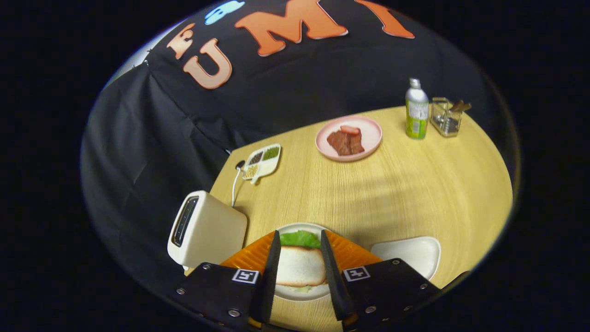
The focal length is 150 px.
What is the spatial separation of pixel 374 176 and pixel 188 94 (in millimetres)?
1099

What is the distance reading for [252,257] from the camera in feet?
0.296

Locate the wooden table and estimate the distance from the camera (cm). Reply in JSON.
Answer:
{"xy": [415, 184], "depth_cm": 25.9}

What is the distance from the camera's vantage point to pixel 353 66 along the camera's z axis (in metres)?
0.408

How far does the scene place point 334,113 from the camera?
2.072ft

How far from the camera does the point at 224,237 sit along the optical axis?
28.5 centimetres

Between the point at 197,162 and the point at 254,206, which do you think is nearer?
the point at 254,206

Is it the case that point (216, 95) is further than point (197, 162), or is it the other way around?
point (197, 162)

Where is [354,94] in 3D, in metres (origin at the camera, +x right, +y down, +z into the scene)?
(0.225, -0.366, 0.520)

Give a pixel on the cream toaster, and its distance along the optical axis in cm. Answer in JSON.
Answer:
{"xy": [205, 229], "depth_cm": 24.5}

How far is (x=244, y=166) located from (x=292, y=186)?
26.8 centimetres

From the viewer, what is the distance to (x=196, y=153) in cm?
86.7

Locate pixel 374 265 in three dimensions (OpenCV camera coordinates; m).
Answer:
(0.045, 0.064, 0.066)

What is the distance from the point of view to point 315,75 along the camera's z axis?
0.487 metres

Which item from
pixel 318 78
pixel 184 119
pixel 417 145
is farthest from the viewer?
pixel 184 119

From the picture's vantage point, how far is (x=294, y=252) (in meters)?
0.239

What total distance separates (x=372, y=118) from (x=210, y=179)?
42.34 inches

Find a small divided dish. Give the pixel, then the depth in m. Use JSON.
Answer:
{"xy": [262, 160], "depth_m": 0.541}

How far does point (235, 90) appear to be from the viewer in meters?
0.607

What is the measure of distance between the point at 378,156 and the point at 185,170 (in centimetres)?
108.6

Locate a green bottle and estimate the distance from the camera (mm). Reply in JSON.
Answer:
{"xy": [416, 110], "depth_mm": 246}

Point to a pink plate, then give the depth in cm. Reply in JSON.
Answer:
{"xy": [368, 138], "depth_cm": 41.6}

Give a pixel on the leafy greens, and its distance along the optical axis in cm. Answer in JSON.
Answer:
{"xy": [300, 238], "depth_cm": 27.2}
